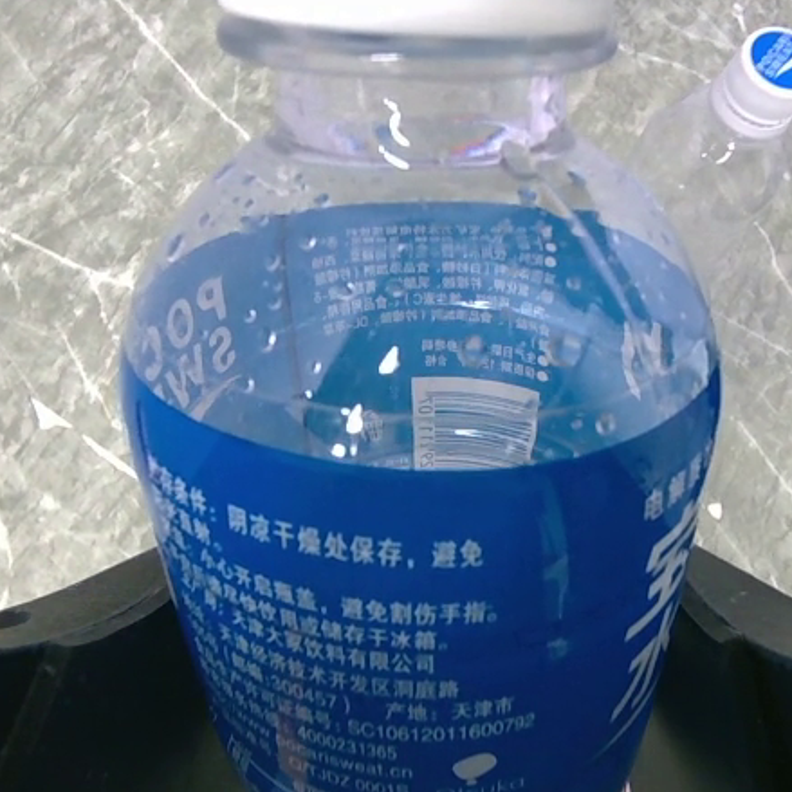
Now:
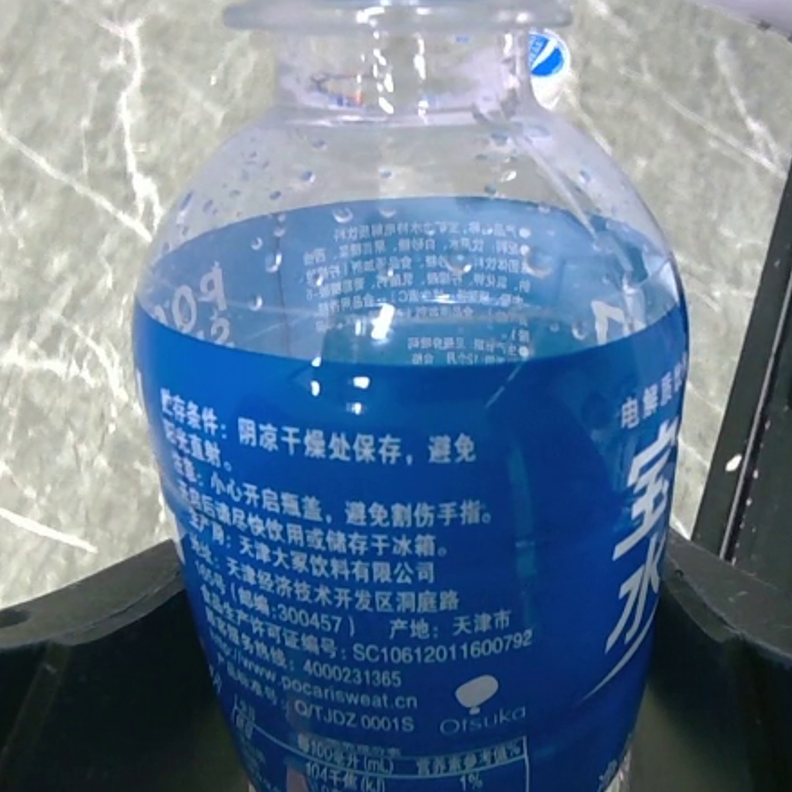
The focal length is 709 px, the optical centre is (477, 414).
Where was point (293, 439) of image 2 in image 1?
moved
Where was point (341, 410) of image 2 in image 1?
moved
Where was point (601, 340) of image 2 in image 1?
moved
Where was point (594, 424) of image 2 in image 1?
moved
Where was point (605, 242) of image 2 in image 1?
moved
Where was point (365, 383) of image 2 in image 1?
moved
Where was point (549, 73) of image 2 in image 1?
out of view
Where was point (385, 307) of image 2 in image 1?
moved
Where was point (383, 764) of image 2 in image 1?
moved
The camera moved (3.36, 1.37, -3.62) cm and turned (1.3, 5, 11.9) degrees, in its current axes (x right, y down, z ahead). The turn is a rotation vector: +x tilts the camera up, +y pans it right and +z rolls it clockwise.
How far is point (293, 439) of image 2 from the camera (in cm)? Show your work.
Match in image 1: it moved, so can't triangulate
Depth by eye ≈ 6.0 cm
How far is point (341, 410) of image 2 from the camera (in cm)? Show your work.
Match in image 1: it moved, so can't triangulate
Depth by eye ≈ 5.9 cm
